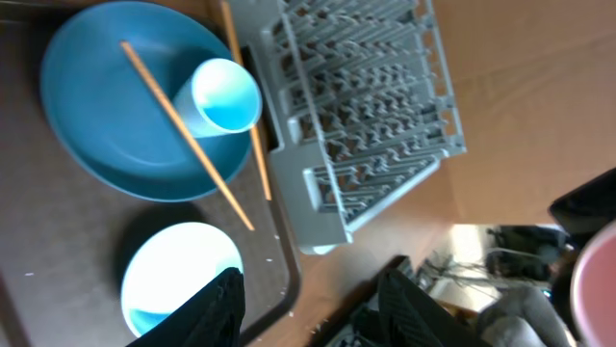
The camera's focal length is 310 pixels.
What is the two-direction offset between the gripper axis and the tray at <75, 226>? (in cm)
You'd move 21.8 cm to the left and 9.8 cm down.

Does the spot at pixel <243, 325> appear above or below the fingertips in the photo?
In the photo, the spot at pixel <243, 325> is below the fingertips.

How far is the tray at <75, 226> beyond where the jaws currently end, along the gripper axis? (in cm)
16.6 cm more.

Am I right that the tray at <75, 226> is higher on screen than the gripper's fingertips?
Yes.

